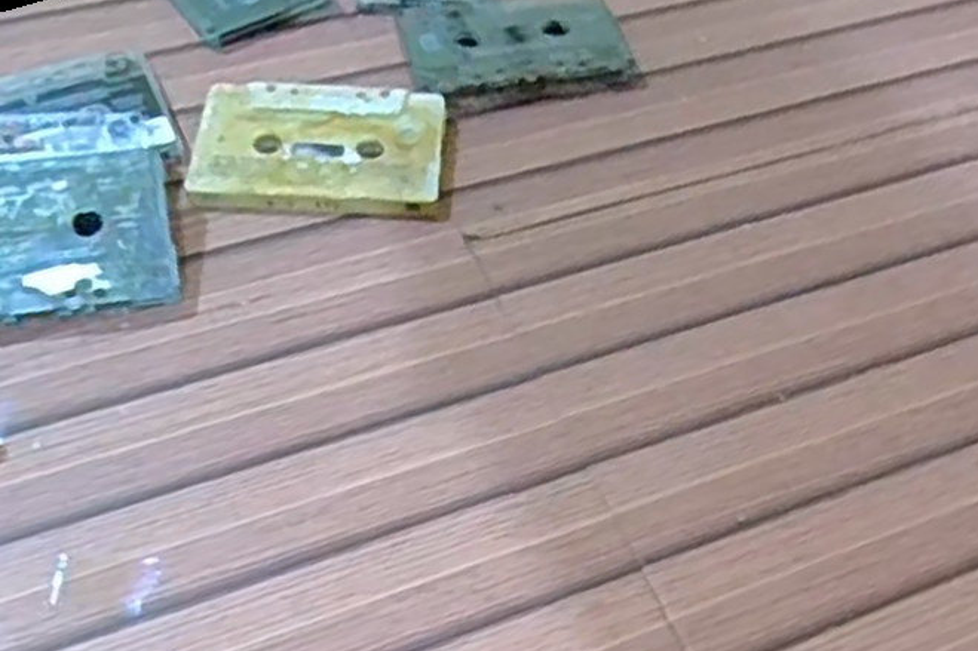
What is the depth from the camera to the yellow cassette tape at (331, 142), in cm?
42.9
